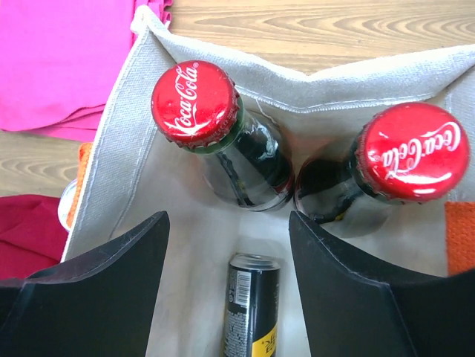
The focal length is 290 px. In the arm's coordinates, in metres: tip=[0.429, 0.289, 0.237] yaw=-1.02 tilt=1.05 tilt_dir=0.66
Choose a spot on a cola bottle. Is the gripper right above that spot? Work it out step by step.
Cola bottle: at (200, 113)
Going straight down, the gripper lands at: (268, 225)
Error right in the image ≈ 0.008 m, after correcting for the viewing angle (in raw pixels, the point is left of the landing spot)
Error up in the image ≈ 0.028 m
Image right, in the arm's axes = (cos(yaw), sin(yaw)) = (cos(-1.02), sin(-1.02)) = (0.523, -0.852)
Image up, in the arm's axes = (-sin(yaw), cos(yaw)) = (0.852, 0.523)
Move = error right * image right + error up * image up = 0.008 * (0.523, -0.852) + 0.028 * (0.852, 0.523) = (0.028, 0.008) m
Target = tip + move = (0.429, 0.289) + (0.028, 0.008) = (0.457, 0.297) m
Distance to move = sqrt(0.028^2 + 0.008^2) = 0.029 m
Lined up (within 0.02 m)? 0.029 >= 0.02, so no
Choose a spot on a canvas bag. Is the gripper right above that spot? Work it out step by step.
Canvas bag: at (139, 175)
Going straight down, the gripper lands at: (268, 225)
Error right in the image ≈ -0.044 m
Error up in the image ≈ 0.022 m
Image right, in the arm's axes = (cos(yaw), sin(yaw)) = (cos(-1.02), sin(-1.02)) = (0.523, -0.852)
Image up, in the arm's axes = (-sin(yaw), cos(yaw)) = (0.852, 0.523)
Move = error right * image right + error up * image up = -0.044 * (0.523, -0.852) + 0.022 * (0.852, 0.523) = (-0.004, 0.049) m
Target = tip + move = (0.429, 0.289) + (-0.004, 0.049) = (0.425, 0.338) m
Distance to move = sqrt((-0.004)^2 + 0.049^2) = 0.049 m
Lined up (within 0.02 m)? 0.049 >= 0.02, so no
